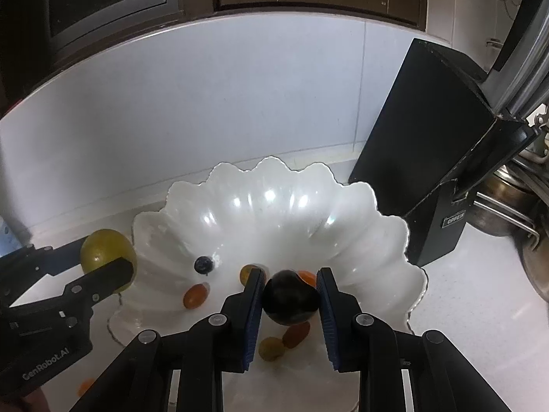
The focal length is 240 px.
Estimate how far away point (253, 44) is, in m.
0.213
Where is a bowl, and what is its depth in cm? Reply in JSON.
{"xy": [272, 217], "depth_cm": 29.2}
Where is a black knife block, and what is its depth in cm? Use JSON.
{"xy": [436, 139], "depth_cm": 17.1}
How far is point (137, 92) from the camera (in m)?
0.201
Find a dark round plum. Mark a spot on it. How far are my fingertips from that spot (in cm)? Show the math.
Where the fingertips would meet: pixel (291, 275), depth ≈ 12.9 cm
Dark round plum: pixel (289, 301), depth ≈ 10.4 cm
Ahead = object depth - fingertip depth = 10.4 - 12.9 = -2.5 cm
Right of the fingertips ≈ -0.1 cm
Down from the fingertips ≈ 0.5 cm
Total distance = sqrt(ahead^2 + right^2 + down^2) = sqrt((-2.5)^2 + (-0.1)^2 + 0.5^2) = 2.6 cm
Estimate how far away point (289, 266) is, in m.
0.254
